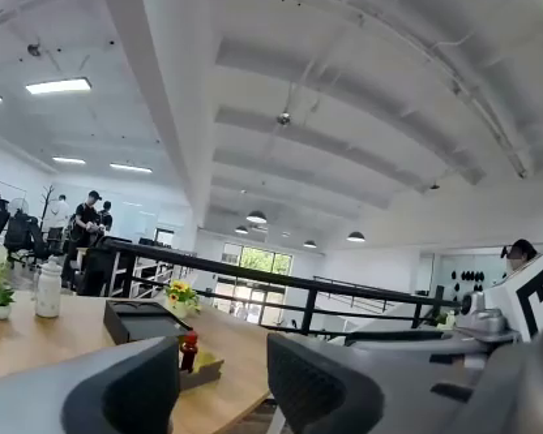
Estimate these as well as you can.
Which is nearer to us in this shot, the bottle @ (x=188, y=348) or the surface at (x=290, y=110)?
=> the bottle @ (x=188, y=348)
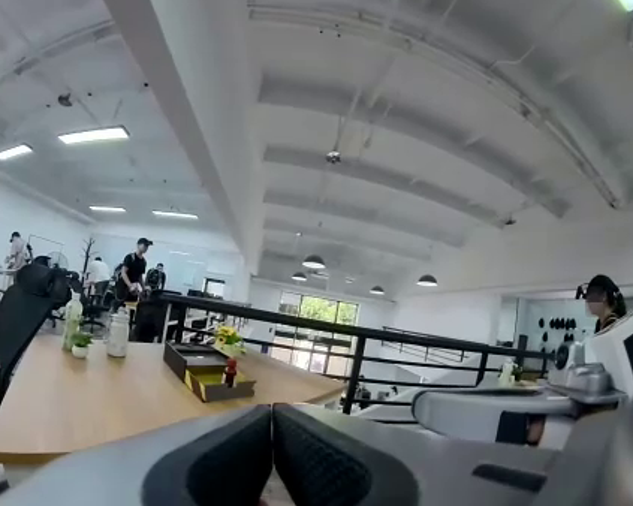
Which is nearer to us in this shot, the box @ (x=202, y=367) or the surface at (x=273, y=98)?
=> the box @ (x=202, y=367)
